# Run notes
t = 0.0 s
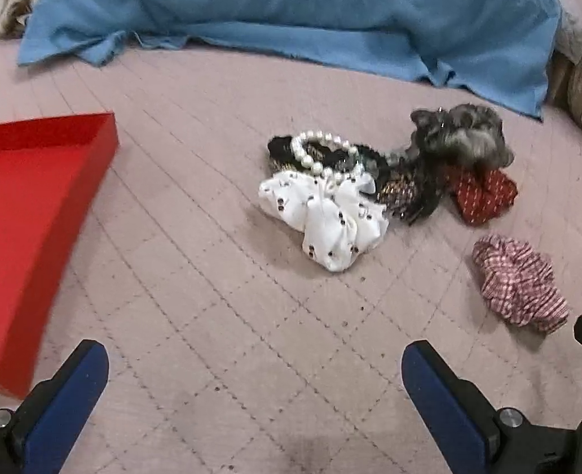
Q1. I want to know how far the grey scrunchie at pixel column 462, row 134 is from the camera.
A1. Approximately 26.1 centimetres.

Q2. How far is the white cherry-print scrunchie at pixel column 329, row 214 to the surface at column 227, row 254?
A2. It's about 7.0 centimetres.

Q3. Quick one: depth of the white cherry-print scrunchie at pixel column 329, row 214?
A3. Estimated at 20.8 centimetres.

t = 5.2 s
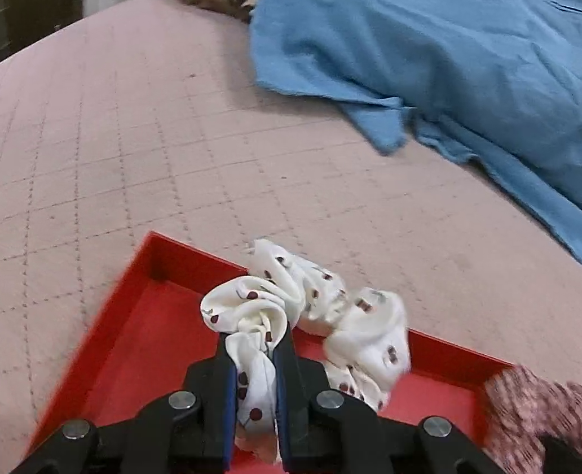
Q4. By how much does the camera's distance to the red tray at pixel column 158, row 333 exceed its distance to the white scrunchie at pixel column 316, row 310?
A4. Estimated 3.0 centimetres.

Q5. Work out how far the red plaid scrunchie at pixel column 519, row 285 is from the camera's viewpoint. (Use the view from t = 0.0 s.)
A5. 20.0 centimetres or so.

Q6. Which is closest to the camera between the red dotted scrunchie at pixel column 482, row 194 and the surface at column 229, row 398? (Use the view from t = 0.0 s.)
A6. The surface at column 229, row 398, by the look of it.

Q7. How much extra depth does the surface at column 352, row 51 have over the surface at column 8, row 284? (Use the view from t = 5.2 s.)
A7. My estimate is 21.1 centimetres.

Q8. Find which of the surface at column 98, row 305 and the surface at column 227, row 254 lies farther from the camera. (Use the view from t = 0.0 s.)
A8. The surface at column 227, row 254 sits farther back.

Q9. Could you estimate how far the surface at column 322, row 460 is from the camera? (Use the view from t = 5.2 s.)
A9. Its depth is about 6.5 centimetres.

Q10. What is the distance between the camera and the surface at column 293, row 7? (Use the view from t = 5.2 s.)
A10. 35.1 centimetres, roughly.

